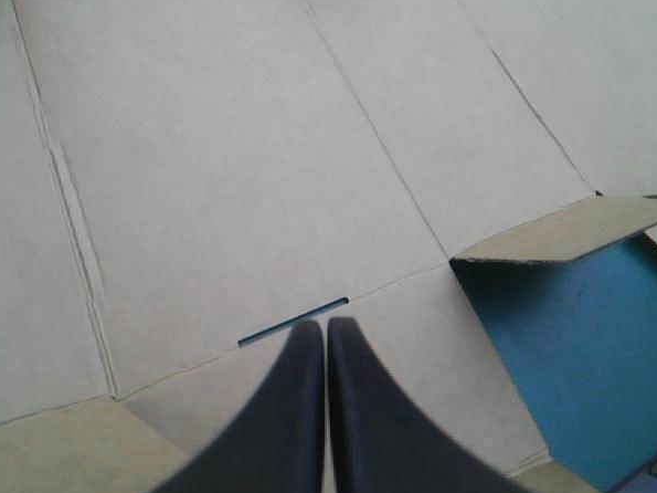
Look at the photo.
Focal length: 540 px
**Question:** Please tell me the depth of point (623,69) as seen from the camera. Give it in cm.
**Answer:** 36.7 cm

**Question:** At what distance from the camera does point (393,88) appear in cm?
**Answer:** 34.3 cm

**Question:** In terms of depth, which comes first from the camera: point (413,457) or point (441,316)?
**Answer:** point (413,457)

**Question:** camera to point (552,358) distance pls
Give it in cm.
**Answer:** 28.6 cm

**Question:** Point (640,420) — depth in cm?
**Answer:** 28.0 cm

**Question:** Tell me how far it is between point (400,304) and point (393,88). Give it in cm.
**Answer:** 14.1 cm

**Question:** Tell me the distance from the viewpoint to point (400,304). Give it in cm.
**Answer:** 28.9 cm

